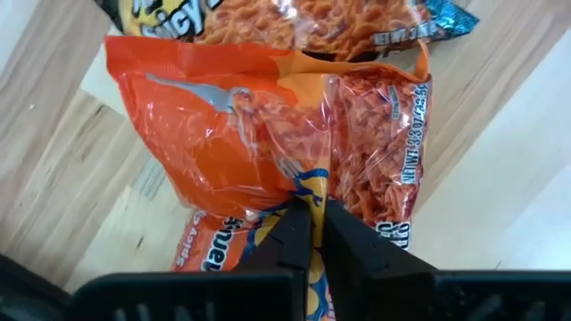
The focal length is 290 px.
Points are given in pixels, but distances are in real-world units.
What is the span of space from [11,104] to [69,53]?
0.038 metres

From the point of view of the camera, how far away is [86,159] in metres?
0.132

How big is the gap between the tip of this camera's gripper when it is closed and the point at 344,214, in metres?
0.021

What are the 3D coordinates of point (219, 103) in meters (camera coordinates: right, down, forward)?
(-0.023, -0.020, 0.096)

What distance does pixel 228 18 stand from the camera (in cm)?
10.6

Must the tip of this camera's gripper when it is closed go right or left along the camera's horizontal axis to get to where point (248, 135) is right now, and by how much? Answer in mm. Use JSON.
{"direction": "left", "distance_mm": 23}

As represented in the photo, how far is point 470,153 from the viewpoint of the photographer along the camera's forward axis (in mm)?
124

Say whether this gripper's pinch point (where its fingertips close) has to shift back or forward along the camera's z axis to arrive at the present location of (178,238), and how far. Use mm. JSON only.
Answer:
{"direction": "forward", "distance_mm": 34}

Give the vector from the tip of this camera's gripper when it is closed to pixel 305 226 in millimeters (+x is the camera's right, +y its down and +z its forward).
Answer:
(-5, -2, -28)

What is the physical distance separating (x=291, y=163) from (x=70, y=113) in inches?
4.14

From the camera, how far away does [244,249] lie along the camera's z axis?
98 millimetres

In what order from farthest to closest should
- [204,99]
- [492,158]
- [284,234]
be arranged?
[492,158], [204,99], [284,234]

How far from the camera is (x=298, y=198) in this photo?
97 mm

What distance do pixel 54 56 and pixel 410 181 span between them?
0.150m

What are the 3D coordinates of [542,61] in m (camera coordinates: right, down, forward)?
(0.099, -0.040, 0.111)

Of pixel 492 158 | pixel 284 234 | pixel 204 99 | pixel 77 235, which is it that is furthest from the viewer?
pixel 77 235

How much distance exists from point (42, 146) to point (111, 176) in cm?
3.3

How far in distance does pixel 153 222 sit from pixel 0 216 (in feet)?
0.260

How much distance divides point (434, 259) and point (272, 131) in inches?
4.25

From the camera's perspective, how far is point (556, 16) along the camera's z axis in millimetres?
106

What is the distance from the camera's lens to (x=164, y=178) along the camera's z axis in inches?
5.30

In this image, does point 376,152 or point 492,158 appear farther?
point 492,158

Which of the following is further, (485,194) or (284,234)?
(485,194)

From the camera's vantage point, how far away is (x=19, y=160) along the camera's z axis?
13.4 centimetres

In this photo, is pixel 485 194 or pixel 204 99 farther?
pixel 485 194

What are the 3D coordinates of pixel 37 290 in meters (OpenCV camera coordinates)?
(-0.131, 0.066, 0.149)

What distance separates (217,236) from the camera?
10.0 cm
